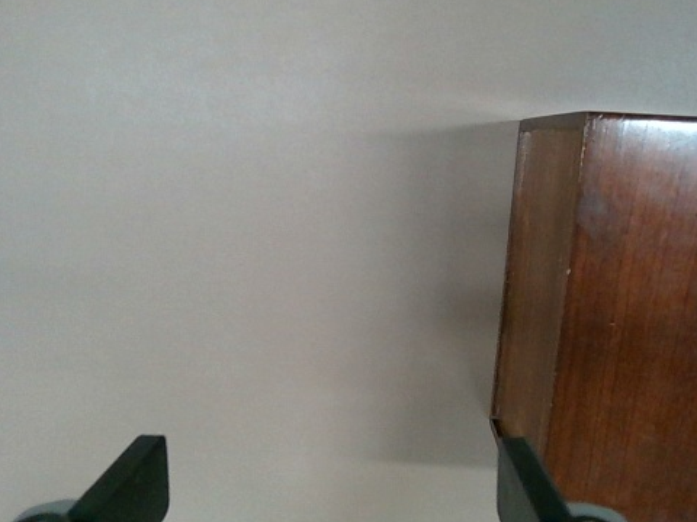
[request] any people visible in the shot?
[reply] No, nobody in view.
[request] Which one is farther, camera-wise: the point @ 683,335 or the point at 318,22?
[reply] point at 318,22
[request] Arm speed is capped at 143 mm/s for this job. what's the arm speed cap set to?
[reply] The arm speed cap is 143 mm/s.
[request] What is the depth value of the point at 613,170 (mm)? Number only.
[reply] 385
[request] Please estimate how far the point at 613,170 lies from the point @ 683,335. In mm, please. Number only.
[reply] 135
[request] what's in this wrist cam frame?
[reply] A glossy reddish-brown wooden piece with a boxy shape stands at the right against a plain pale background, with two dark gripper fingers at the bottom edge.
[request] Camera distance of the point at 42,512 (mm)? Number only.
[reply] 116
